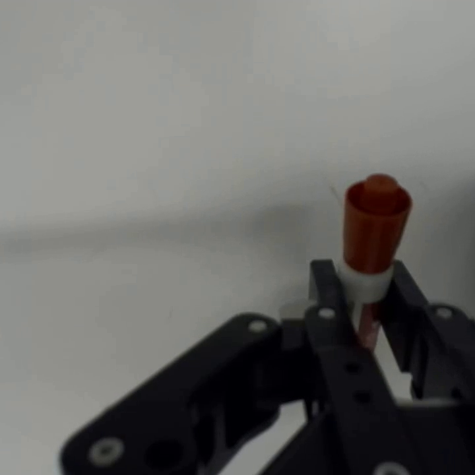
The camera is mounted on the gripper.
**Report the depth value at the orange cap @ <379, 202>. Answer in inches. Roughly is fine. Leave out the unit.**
5

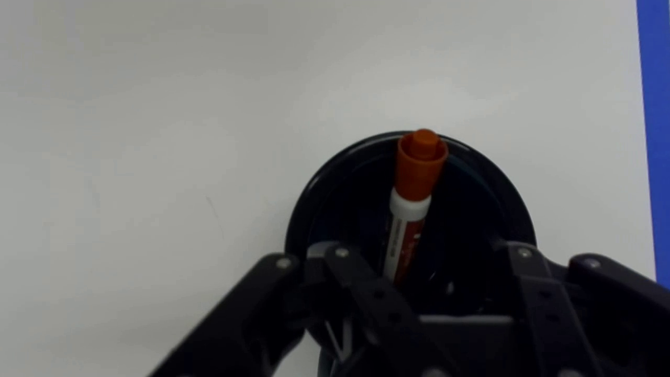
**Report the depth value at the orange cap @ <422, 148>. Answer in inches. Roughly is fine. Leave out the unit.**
5

